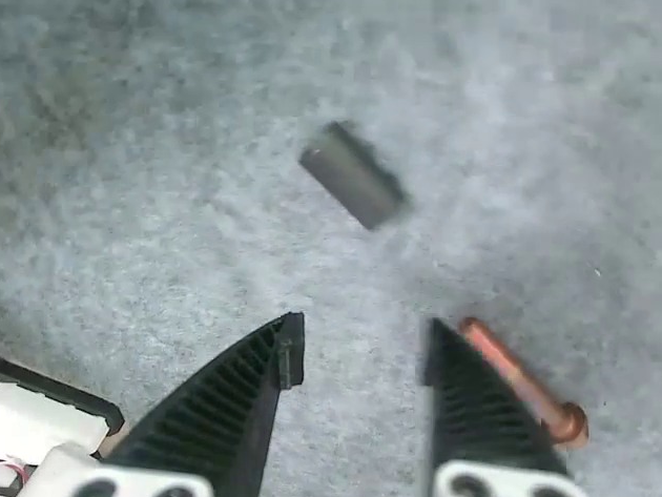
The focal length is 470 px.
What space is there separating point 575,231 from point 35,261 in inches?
8.27

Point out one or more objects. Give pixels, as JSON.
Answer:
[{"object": "bolt", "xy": [520, 381]}]

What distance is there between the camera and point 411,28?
0.142 meters

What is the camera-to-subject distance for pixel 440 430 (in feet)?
0.288

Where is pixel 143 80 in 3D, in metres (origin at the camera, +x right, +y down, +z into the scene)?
(-0.061, -0.055, 0.157)

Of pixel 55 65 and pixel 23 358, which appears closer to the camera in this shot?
pixel 55 65

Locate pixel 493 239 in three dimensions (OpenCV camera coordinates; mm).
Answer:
(60, -3, 173)

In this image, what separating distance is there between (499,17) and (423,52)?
23mm

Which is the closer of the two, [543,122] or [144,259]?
[543,122]

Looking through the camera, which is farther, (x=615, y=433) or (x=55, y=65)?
(x=615, y=433)

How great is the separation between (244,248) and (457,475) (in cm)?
12.7

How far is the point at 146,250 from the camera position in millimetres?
189

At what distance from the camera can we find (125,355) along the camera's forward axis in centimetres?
21.9

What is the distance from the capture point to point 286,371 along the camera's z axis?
0.116 metres

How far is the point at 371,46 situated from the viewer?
5.72 inches

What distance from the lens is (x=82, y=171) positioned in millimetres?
175

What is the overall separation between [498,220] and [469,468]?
109mm

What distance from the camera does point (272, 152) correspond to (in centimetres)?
16.5
